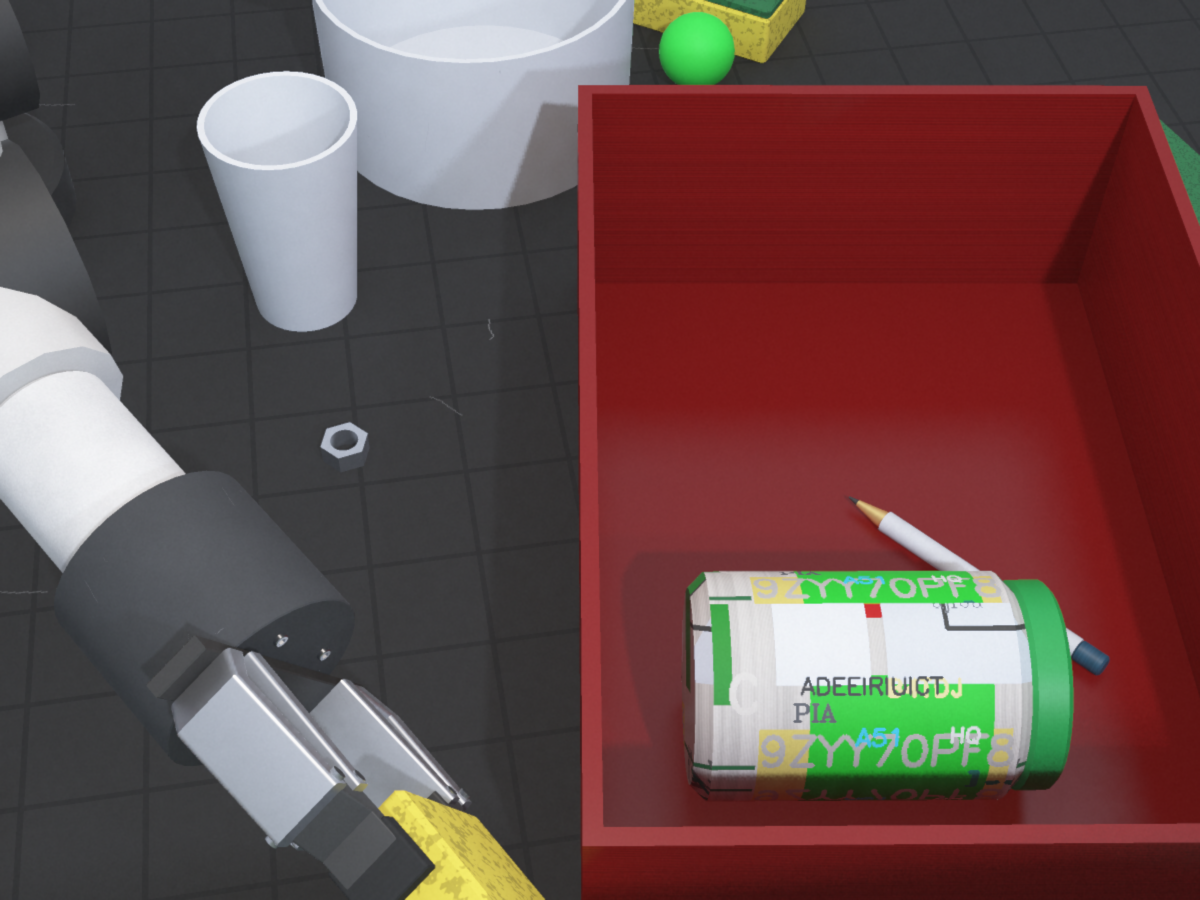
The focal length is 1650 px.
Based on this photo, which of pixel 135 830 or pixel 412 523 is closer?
pixel 135 830

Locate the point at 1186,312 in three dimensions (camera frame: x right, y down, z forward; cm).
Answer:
(24.5, -5.7, 68.9)

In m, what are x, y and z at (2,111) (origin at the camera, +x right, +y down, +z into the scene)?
(-0.287, -0.163, 0.794)

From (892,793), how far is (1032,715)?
5.8 cm

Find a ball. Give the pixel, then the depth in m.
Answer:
(696,49), 0.914 m

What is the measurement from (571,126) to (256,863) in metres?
0.414

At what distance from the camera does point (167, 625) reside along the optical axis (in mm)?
512

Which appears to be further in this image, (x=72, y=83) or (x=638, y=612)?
(x=72, y=83)

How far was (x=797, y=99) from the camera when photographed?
75.0 centimetres

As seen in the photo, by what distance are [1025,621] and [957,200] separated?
268 mm

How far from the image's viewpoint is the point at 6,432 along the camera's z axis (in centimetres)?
55.7

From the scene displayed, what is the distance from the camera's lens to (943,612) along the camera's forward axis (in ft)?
1.959

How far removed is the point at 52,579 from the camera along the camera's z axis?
71.2 cm

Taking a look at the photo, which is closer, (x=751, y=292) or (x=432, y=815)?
(x=432, y=815)

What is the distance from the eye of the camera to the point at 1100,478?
0.753 metres

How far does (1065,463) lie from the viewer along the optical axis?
75.8 cm

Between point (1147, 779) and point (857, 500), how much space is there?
17.0 centimetres

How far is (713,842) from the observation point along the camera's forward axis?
50.1 cm

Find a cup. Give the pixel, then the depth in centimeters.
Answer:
[289, 202], 74.1 centimeters
